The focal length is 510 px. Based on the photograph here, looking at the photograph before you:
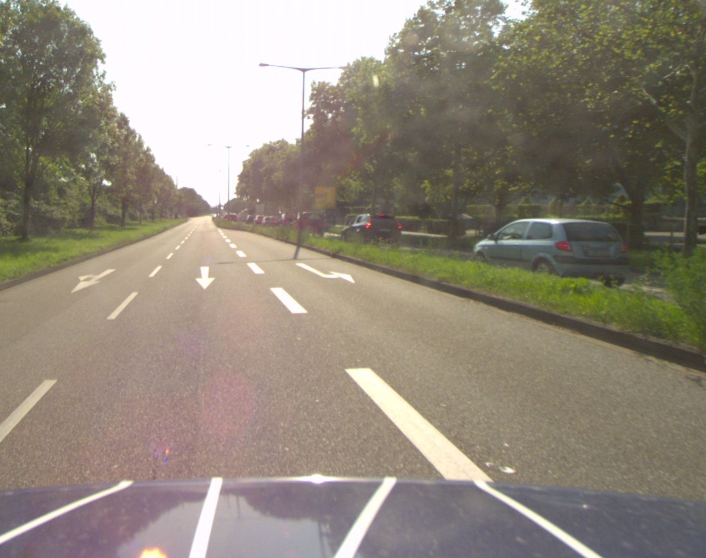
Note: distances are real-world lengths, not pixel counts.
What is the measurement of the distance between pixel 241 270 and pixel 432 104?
69.7 feet

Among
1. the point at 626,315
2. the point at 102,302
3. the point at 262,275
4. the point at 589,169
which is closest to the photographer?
the point at 626,315

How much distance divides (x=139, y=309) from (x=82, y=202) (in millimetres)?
43342

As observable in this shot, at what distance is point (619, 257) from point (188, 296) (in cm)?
827

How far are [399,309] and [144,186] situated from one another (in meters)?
45.6

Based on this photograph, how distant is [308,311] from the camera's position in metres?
9.11

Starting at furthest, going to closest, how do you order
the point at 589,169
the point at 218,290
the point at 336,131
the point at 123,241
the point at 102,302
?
the point at 336,131 > the point at 589,169 > the point at 123,241 > the point at 218,290 > the point at 102,302

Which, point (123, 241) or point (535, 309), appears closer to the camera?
point (535, 309)

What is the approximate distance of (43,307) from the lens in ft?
28.8

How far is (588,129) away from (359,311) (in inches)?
990

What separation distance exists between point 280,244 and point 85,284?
16.2 m

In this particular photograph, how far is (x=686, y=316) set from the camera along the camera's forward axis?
224 inches

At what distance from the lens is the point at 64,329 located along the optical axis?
7206 millimetres

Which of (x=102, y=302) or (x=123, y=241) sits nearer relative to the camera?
(x=102, y=302)

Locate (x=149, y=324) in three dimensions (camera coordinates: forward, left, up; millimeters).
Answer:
(7681, 3211, -754)

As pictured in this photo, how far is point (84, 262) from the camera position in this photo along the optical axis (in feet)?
56.5

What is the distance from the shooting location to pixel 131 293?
10.7 m

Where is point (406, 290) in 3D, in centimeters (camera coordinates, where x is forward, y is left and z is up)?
(1155, -96, -21)

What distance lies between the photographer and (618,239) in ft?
39.1

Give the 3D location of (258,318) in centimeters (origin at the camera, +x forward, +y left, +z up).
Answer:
(841, 159, -66)

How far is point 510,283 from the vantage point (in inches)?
391

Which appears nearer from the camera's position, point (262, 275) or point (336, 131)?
point (262, 275)

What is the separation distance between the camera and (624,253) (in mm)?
11237
